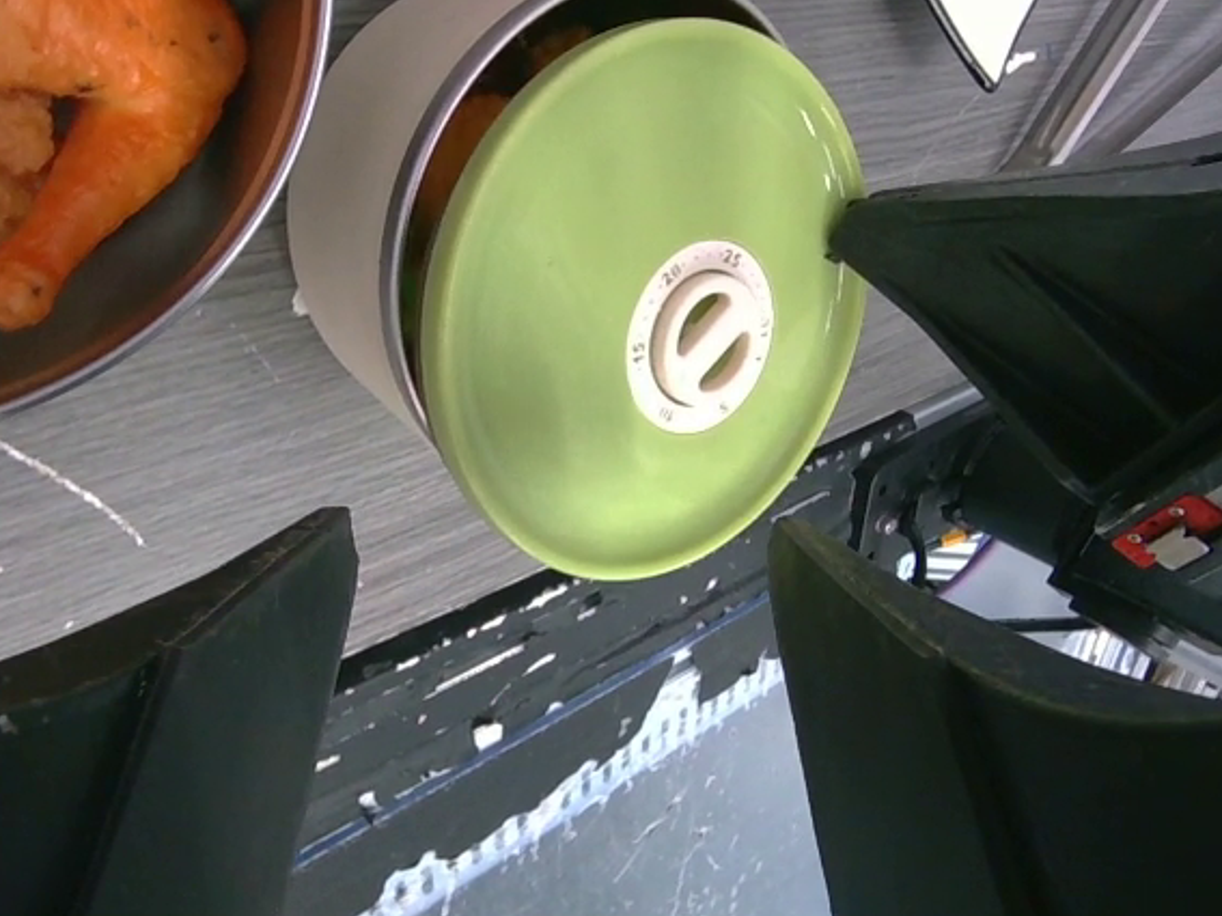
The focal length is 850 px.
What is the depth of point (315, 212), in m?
0.177
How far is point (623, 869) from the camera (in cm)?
41.3
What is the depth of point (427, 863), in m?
0.319
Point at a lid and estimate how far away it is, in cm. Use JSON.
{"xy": [641, 335], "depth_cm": 17.5}
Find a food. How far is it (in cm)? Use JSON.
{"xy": [80, 9], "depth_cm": 12.5}
